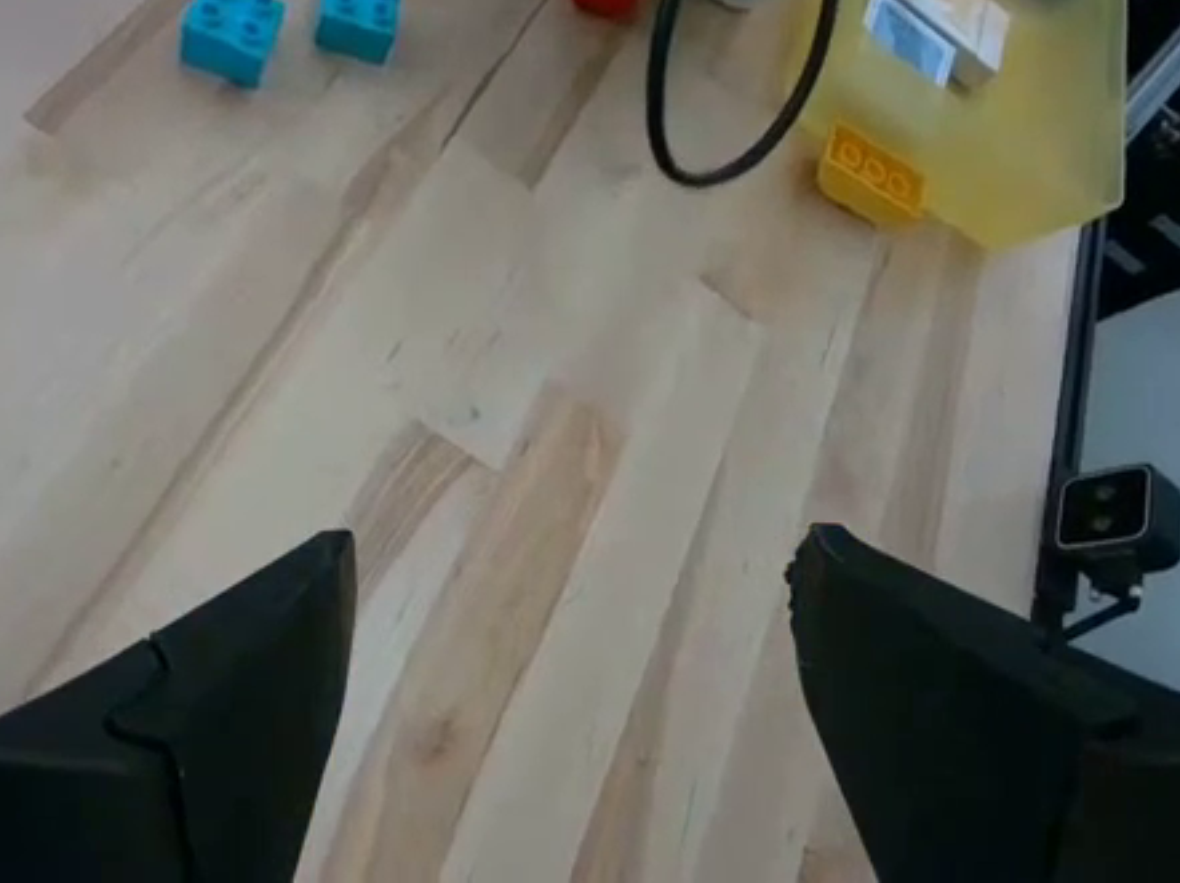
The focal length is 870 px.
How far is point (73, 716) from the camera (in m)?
0.062
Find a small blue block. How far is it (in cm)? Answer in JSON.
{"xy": [233, 17], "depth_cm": 33.8}
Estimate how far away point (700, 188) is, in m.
0.435
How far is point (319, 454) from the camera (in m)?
0.315
